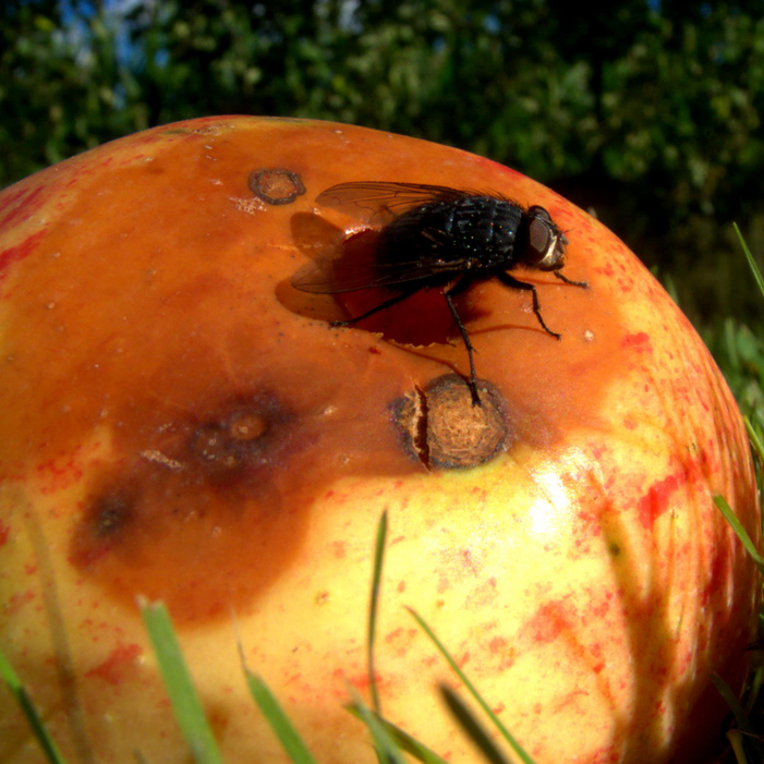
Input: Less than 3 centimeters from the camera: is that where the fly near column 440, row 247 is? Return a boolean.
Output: False
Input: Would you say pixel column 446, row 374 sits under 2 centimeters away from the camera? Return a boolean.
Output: False
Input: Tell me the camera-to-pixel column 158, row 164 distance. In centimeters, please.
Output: Around 5.4 centimeters
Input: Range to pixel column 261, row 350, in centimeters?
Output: Around 4.7 centimeters
